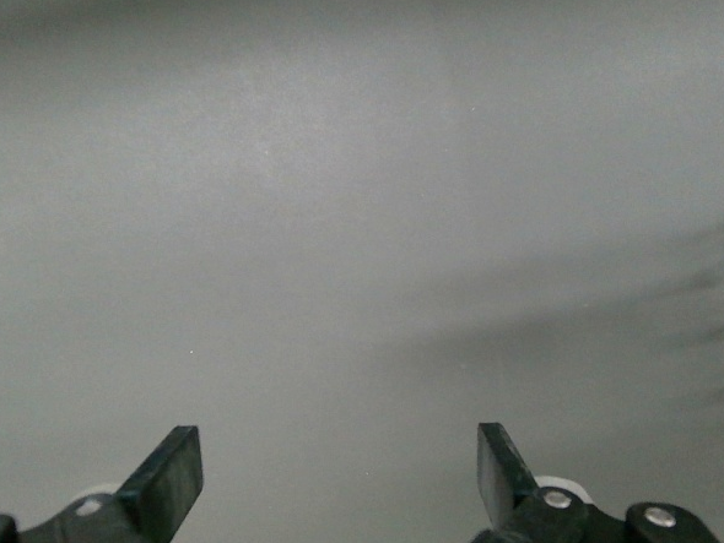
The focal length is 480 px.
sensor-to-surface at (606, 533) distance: 0.10 m.
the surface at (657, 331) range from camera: 0.54 m.
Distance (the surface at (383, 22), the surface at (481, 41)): 0.10 m.
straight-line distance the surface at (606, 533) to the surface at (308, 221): 0.47 m.
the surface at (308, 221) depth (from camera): 0.54 m.
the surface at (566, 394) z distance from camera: 0.56 m.
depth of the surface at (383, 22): 0.50 m.
